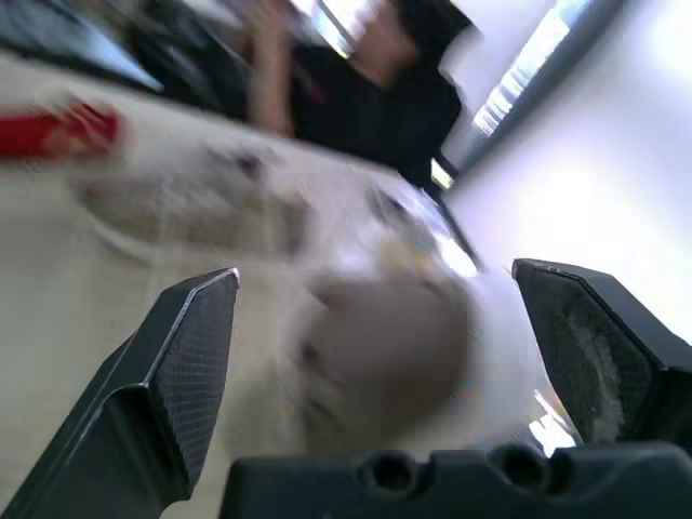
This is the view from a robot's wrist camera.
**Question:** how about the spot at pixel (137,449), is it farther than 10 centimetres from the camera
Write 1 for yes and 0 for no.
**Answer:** 0

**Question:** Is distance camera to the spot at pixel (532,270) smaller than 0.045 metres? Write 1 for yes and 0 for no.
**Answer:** 0

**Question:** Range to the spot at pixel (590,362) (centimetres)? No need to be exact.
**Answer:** approximately 7 centimetres

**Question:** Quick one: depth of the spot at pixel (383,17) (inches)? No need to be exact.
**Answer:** approximately 38 inches

